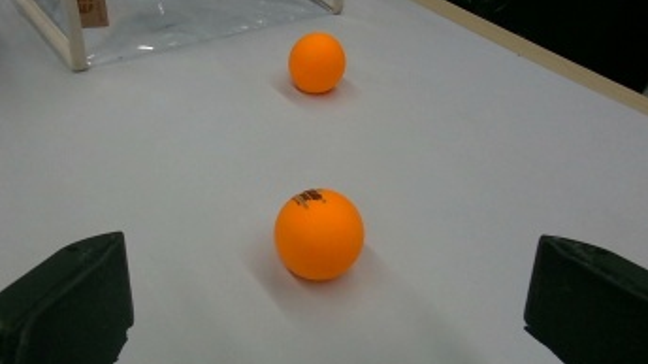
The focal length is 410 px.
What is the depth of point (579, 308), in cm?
7.6
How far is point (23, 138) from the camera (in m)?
0.232
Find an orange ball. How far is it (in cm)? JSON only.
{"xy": [319, 223], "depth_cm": 16.4}
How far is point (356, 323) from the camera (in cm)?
17.7
